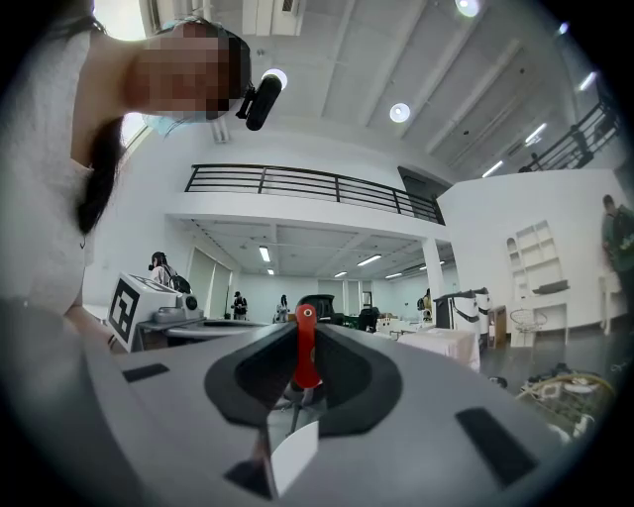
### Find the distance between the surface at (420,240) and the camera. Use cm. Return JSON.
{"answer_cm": 286.0}

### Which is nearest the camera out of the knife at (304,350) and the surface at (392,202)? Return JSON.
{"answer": "knife at (304,350)"}

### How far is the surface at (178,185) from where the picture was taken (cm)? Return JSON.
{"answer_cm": 203.8}

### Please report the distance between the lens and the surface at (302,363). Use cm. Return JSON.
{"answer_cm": 9.6}

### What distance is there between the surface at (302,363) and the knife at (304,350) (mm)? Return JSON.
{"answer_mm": 12}

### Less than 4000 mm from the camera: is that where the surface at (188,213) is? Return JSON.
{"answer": true}

